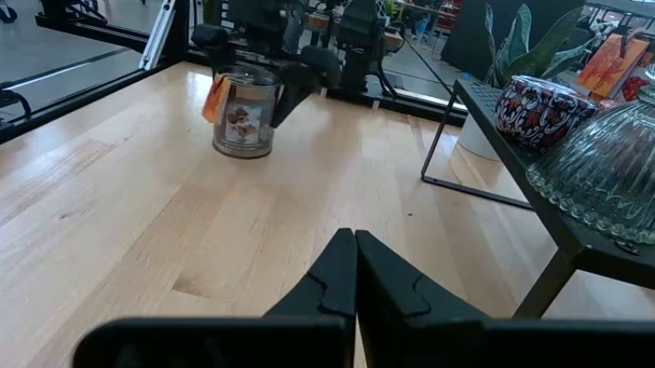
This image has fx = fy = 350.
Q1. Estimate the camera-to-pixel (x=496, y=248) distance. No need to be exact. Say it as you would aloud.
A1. thirty-eight centimetres

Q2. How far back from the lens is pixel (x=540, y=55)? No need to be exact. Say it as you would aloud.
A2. fifty-one centimetres

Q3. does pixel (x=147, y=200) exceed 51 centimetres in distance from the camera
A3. no

